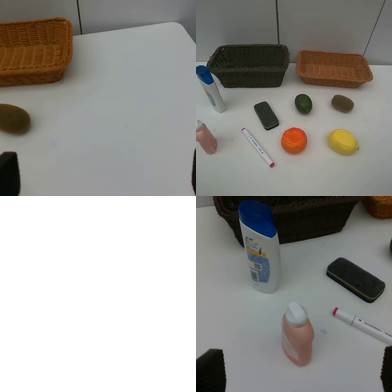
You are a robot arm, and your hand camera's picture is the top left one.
how much further forward from the gripper tips to the kiwi near [9, 118]
28.7 centimetres

Test item: indicate whether the kiwi near [9, 118] is located left or right of the gripper.
left

